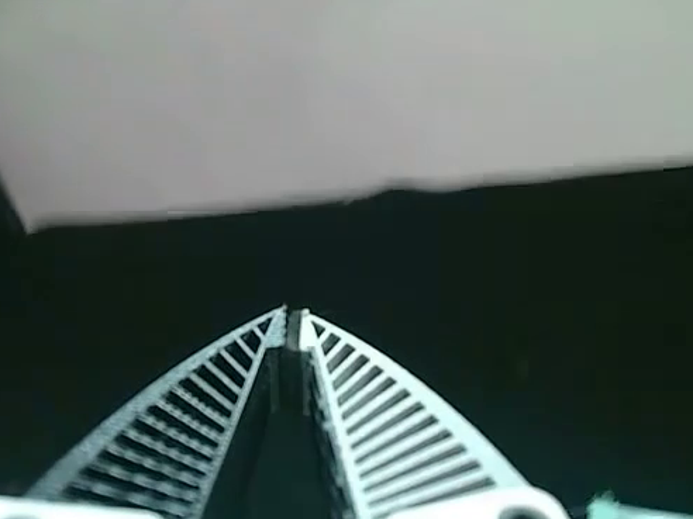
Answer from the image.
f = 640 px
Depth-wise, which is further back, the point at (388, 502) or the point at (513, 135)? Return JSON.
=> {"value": "point at (513, 135)"}
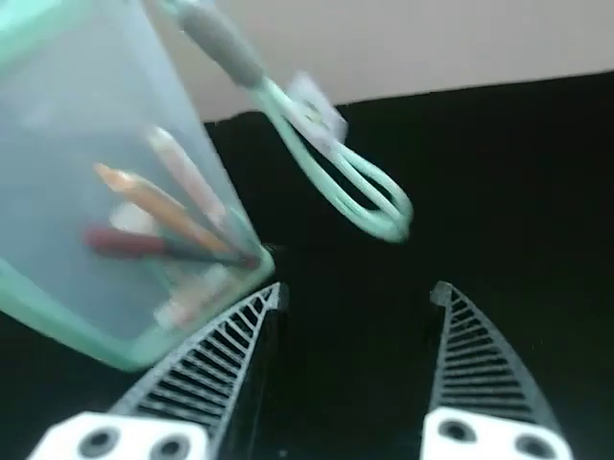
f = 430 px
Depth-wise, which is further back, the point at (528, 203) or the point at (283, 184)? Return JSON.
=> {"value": "point at (283, 184)"}
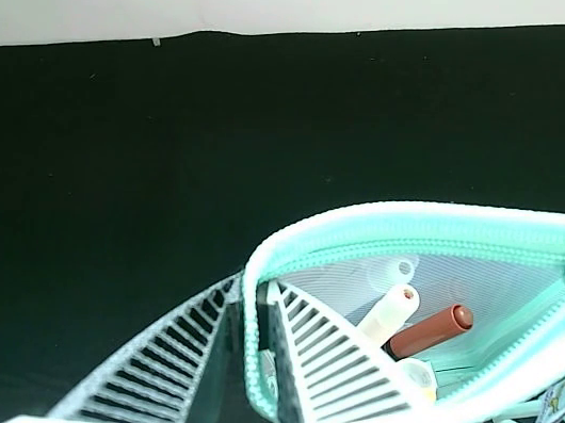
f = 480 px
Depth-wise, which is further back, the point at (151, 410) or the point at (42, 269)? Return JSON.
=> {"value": "point at (42, 269)"}
